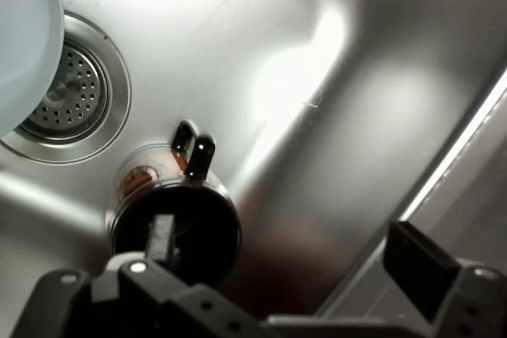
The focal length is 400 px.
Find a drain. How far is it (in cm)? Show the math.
Location: (65, 117)
Edge pixels: (52, 140), (94, 59)
Span in the image = √((94 − 52)² + (140 − 59)²) = 91 px
True span ≈ 7.3 cm
Depth = focal length × true span / span in the image = 400 × 7.3 / 91 = 32.1 cm
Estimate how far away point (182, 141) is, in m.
0.330
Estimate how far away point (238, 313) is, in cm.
9.1
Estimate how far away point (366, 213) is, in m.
0.365
